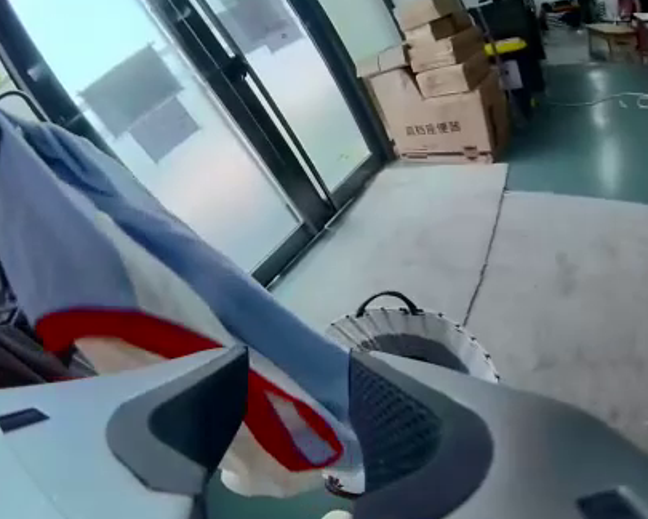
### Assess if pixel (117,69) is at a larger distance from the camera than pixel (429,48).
no

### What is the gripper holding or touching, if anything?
It appears to be holding a blue and white garment with red trim.

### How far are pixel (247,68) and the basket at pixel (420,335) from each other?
1415 millimeters

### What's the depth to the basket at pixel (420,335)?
578 millimeters

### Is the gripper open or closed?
Partly open

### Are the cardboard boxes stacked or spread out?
The cardboard boxes are stacked in a pile.

